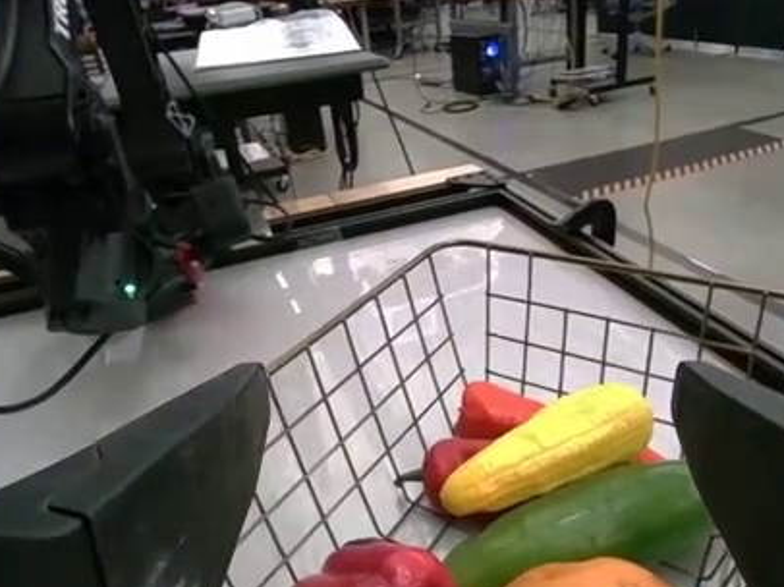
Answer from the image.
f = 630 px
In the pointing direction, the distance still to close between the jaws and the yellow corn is 16.8 cm.
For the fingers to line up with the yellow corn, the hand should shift 5.7 cm right.
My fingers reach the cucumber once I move 7.7 cm right, 15.4 cm down and 14.0 cm forward.
